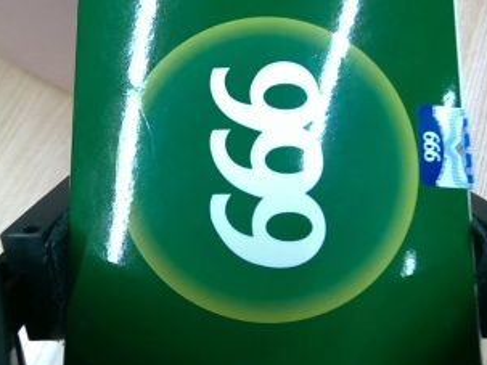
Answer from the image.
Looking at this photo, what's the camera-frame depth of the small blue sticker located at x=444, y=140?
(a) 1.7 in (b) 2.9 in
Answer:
(b)
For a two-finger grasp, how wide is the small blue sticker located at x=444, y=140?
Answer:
0.4 in.
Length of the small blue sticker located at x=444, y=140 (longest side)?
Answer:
0.7 in.
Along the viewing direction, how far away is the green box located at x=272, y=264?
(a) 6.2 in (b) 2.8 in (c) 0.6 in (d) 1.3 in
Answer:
(b)
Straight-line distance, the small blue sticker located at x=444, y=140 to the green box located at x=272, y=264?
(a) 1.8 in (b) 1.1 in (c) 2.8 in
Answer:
(a)
